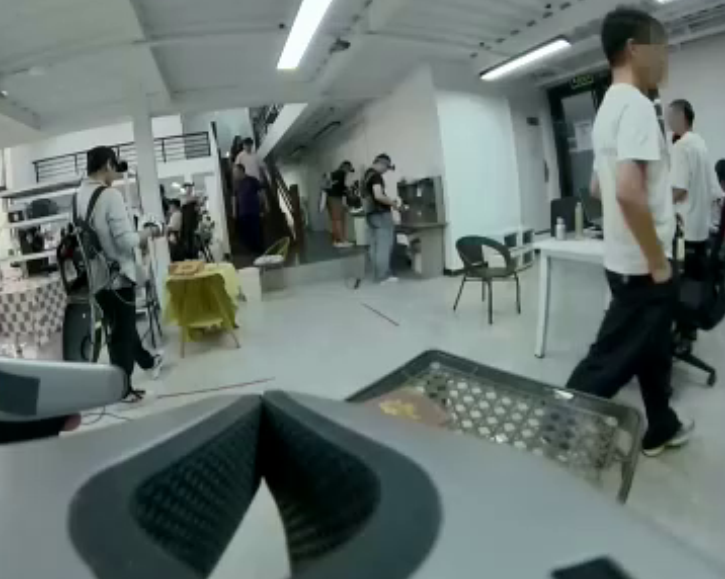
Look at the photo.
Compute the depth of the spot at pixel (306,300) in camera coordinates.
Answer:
3.65m
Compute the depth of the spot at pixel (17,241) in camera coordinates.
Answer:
2.07m
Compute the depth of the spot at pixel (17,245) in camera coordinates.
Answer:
2.08m
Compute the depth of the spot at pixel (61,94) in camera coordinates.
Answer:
1.73m
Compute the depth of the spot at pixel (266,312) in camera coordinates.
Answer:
3.27m
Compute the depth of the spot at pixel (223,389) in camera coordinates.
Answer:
1.88m
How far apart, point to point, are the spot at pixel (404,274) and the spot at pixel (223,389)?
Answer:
3.07m
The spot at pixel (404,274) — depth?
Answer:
4.42m
